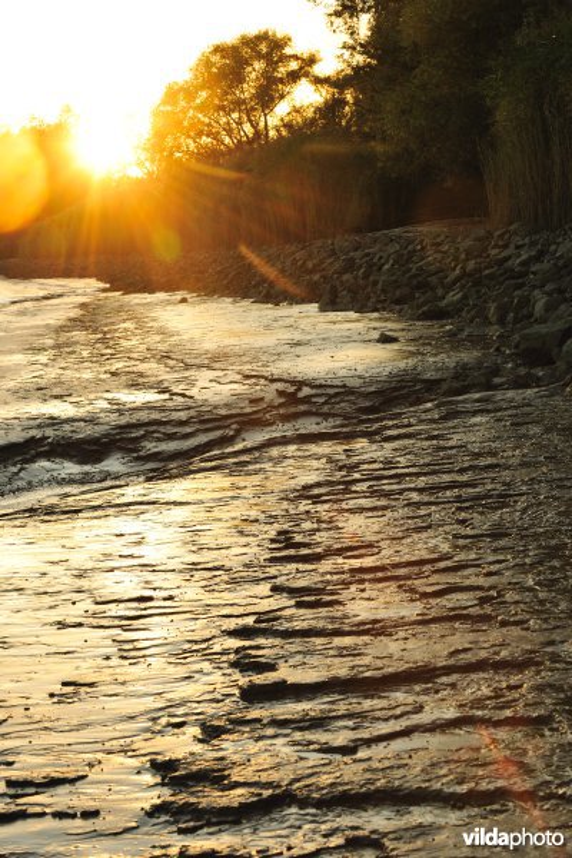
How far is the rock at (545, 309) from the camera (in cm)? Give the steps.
Edge pixels: (533, 304), (562, 304)
Actual span ≈ 31.1 cm
Span in the image = 562 - 533 = 29 px
Focal length ≈ 1200 px
Depth = focal length * actual span / span in the image = 1200 * 31.1 / 29 = 1286.9 cm
